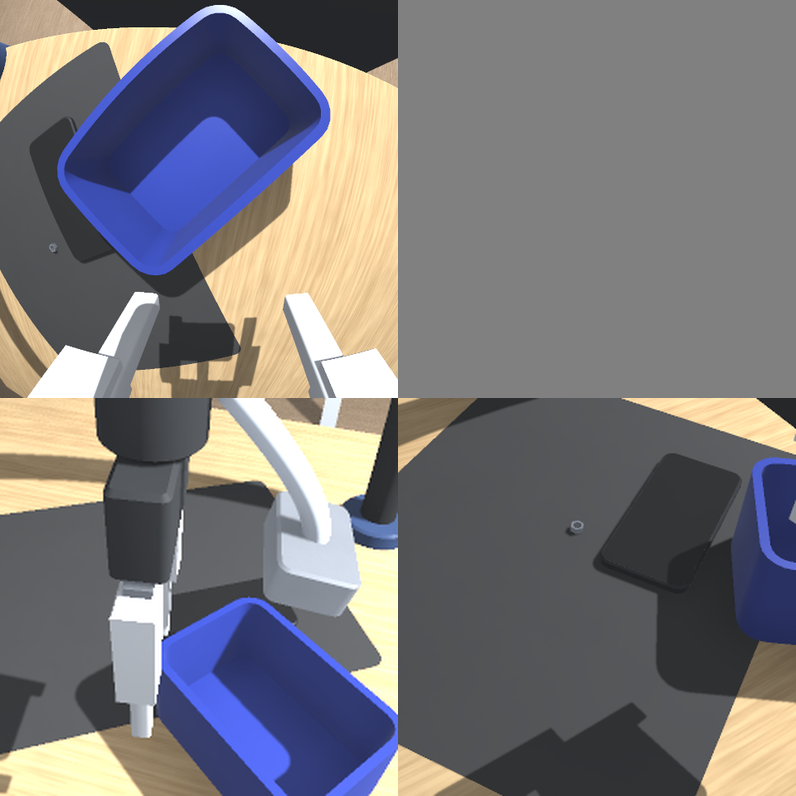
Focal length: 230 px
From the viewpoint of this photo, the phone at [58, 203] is 0.229 metres away.
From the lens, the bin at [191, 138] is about 0.207 metres away.
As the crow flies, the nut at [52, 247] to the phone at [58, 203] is 0.066 metres.
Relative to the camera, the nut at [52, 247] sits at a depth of 0.250 metres.
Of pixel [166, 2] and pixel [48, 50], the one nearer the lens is pixel [48, 50].
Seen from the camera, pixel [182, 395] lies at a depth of 0.295 metres.
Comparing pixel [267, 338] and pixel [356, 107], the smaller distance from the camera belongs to pixel [356, 107].
